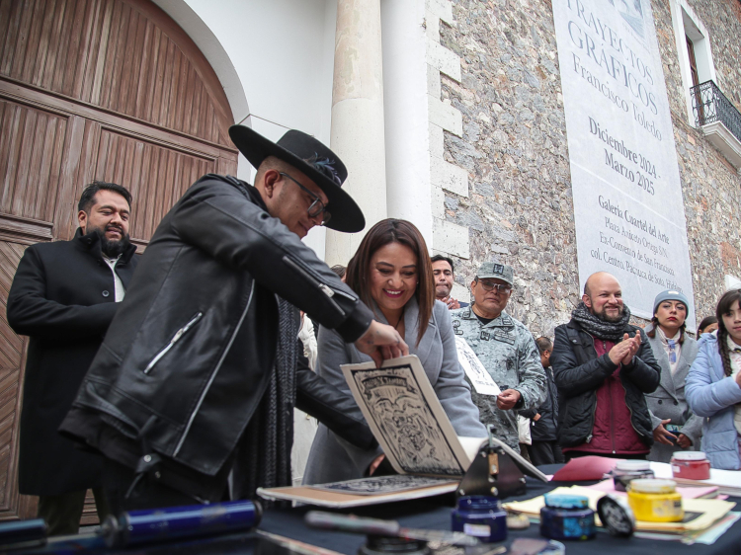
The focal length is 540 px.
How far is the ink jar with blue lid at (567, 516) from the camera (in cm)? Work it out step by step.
Opposite edges: (540, 516), (594, 516)
Physical size ≈ 8.5 cm
Size in the image = 594 - 540 = 54 px
Depth = focal length × physical size / size in the image = 540 × 8.5 / 54 = 85.0 cm
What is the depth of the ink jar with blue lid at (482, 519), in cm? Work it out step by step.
Opposite edges: (451, 518), (506, 518)
Physical size ≈ 8.3 cm
Size in the image = 506 - 451 = 55 px
Depth = focal length × physical size / size in the image = 540 × 8.3 / 55 = 81.5 cm
